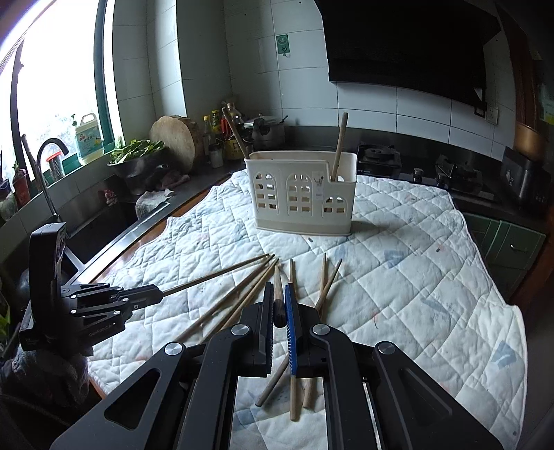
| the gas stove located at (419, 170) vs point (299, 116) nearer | The gas stove located at (419, 170) |
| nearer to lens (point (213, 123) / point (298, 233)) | Point (298, 233) |
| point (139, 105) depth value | 80.8 cm |
